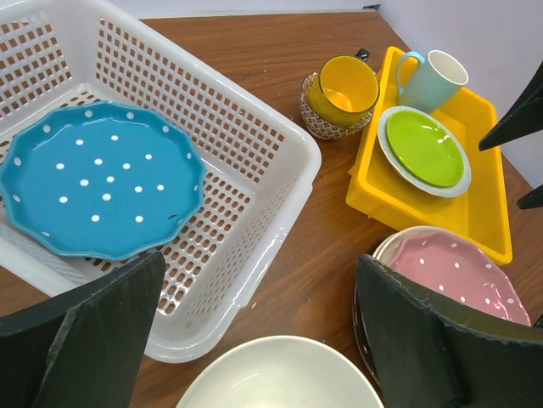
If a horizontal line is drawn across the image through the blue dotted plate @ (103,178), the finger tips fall below it.
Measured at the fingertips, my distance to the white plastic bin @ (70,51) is 39.1 cm.
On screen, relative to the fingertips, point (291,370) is lower.
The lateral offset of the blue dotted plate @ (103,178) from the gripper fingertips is 17.9 cm to the left.
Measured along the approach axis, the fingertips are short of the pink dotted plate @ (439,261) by 12.5 cm.
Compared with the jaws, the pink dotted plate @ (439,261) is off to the right.
